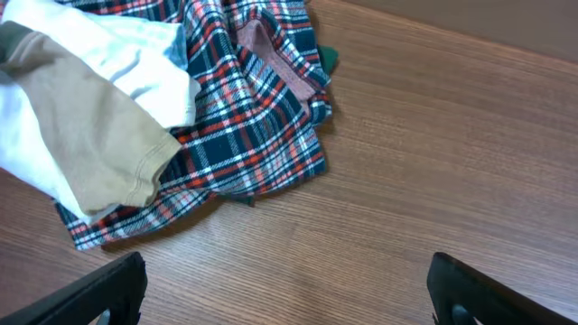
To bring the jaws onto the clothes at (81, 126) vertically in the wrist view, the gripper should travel 0.5 cm up.
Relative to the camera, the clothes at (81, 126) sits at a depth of 20.6 cm.
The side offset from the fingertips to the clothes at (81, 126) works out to 14.7 cm left.
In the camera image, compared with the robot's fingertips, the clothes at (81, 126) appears higher.
